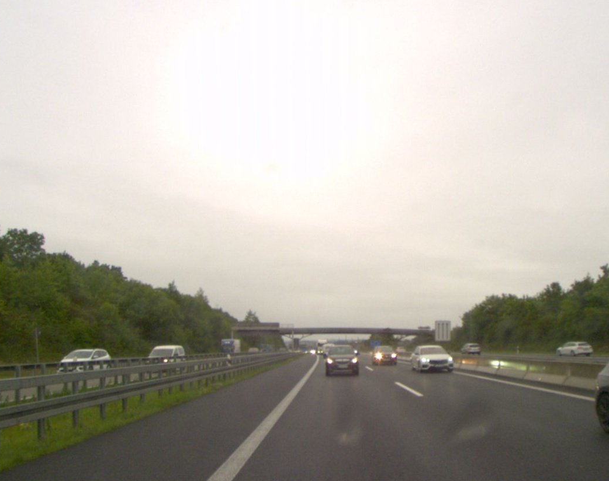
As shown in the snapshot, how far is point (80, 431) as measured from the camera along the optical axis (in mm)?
10747

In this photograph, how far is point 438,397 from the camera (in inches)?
594

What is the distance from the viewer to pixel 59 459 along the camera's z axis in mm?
8141

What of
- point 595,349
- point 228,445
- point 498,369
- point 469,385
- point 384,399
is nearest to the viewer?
point 228,445

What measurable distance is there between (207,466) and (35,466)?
282 centimetres

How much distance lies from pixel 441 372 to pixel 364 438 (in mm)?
20028

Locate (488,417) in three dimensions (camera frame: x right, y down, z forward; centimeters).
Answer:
(404, 384, 1086)

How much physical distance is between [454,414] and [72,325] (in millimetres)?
60941

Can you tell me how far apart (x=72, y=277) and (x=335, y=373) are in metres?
54.2

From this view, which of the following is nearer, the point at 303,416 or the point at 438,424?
the point at 438,424

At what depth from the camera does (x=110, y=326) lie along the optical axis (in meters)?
71.4

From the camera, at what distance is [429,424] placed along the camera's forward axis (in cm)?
1009

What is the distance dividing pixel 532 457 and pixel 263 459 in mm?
3874

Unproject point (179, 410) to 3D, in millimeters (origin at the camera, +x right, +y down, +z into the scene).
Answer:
(-3360, 4658, 14014)

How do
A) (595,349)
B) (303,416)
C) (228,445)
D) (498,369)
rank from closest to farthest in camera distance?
(228,445)
(303,416)
(498,369)
(595,349)

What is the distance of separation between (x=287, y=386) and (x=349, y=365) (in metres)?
6.66

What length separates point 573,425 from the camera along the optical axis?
9.09m

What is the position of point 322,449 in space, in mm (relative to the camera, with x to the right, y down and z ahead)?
(303, 3344, 8002)

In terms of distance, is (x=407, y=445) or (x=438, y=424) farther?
(x=438, y=424)

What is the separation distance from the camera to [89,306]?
70.3 metres

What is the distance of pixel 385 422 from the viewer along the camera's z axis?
10.6 metres

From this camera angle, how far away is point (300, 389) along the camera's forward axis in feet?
64.7

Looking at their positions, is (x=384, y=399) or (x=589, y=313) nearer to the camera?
(x=384, y=399)
